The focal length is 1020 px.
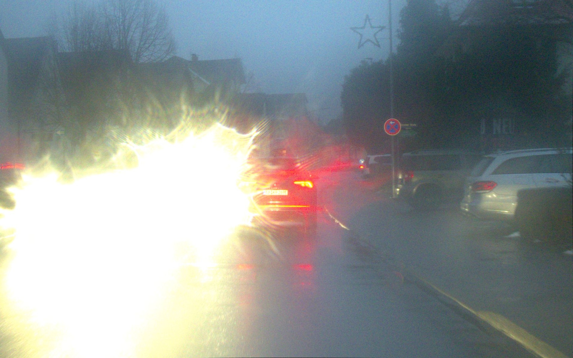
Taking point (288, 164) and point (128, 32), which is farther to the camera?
point (128, 32)

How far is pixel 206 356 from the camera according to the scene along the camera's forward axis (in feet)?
25.9

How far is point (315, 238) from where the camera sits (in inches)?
829

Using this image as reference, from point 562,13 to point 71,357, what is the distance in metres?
29.2

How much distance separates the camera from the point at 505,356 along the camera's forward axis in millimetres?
8285

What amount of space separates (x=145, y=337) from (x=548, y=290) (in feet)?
15.6

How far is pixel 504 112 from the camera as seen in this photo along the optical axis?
3463cm

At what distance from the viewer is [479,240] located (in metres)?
18.2

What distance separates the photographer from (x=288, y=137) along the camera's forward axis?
21007 mm

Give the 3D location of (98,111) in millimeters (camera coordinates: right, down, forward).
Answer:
(-8237, -2822, 45262)

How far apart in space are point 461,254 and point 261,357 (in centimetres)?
826

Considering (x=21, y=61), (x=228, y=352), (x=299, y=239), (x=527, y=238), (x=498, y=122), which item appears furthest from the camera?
(x=21, y=61)

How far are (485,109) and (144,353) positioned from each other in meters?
30.0

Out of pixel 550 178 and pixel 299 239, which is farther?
pixel 299 239

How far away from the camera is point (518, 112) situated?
34.7 metres

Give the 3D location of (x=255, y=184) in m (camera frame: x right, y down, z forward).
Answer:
(-0.60, 0.19, 21.11)

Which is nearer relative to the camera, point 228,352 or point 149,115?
point 228,352

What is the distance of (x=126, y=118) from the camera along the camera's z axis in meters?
48.3

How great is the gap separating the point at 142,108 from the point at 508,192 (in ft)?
105

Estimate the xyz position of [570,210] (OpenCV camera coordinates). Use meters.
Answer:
(4.33, 0.52, 15.51)

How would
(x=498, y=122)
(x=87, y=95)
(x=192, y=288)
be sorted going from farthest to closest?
(x=87, y=95), (x=498, y=122), (x=192, y=288)

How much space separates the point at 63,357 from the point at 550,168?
12.3m

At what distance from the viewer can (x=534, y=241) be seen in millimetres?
17306
